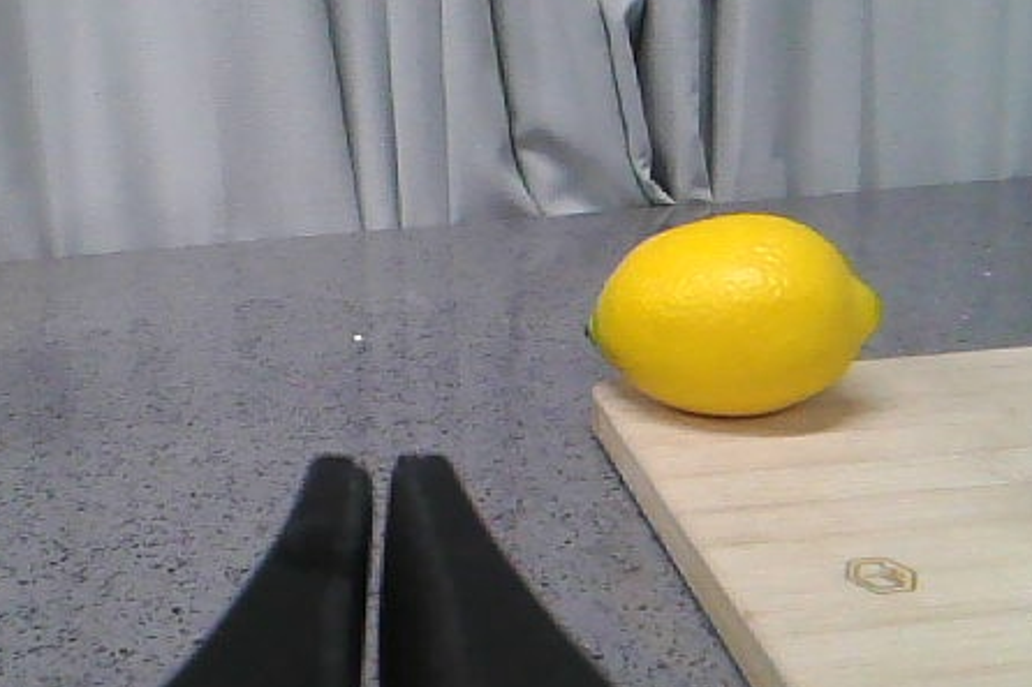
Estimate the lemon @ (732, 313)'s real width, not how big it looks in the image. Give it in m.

0.076 metres

